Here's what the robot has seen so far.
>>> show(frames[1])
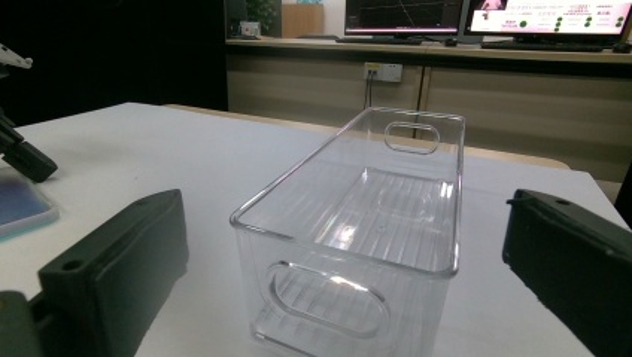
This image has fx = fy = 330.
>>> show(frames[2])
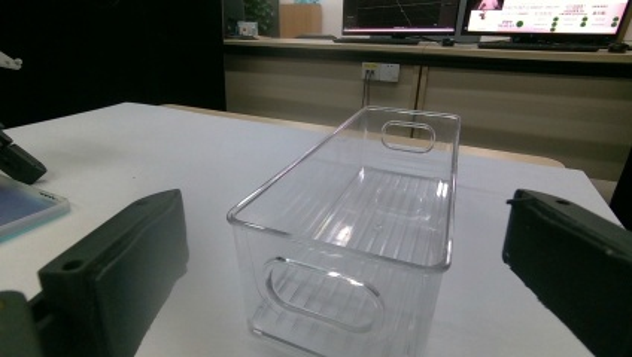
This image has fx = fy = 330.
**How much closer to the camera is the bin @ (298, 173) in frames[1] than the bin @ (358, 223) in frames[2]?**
6.7cm

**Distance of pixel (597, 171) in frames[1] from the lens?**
133.1cm

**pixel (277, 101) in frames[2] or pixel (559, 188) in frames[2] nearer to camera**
Pixel (559, 188) in frames[2]

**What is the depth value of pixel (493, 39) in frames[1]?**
155.8cm

